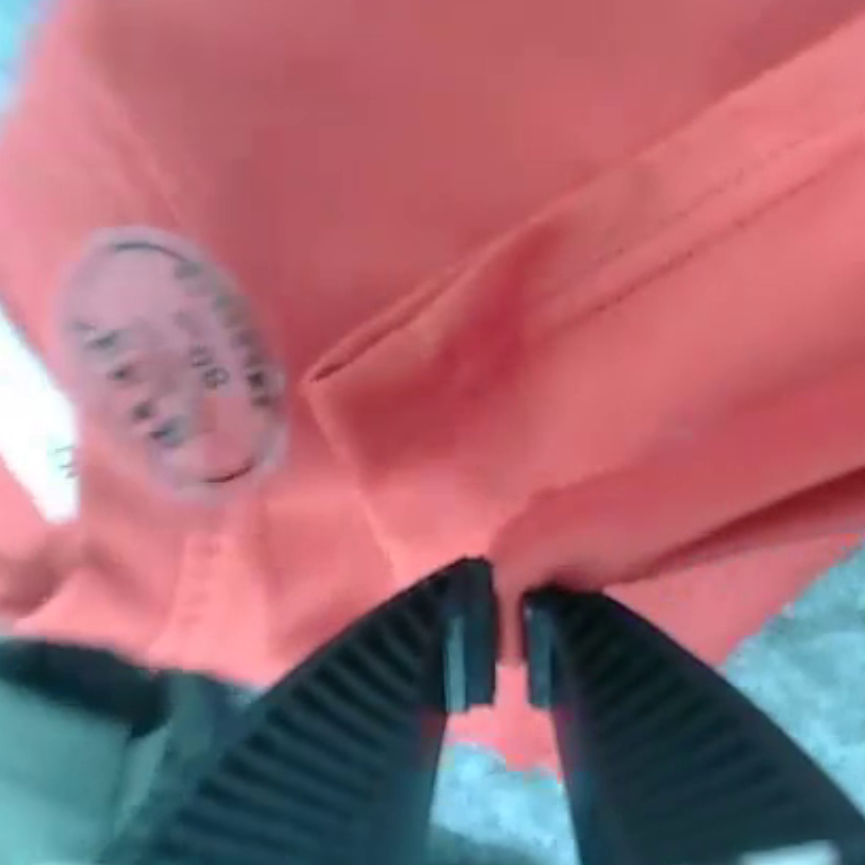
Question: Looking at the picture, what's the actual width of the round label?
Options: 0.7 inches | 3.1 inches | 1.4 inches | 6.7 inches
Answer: 1.4 inches

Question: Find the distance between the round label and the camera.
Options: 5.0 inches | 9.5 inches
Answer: 5.0 inches

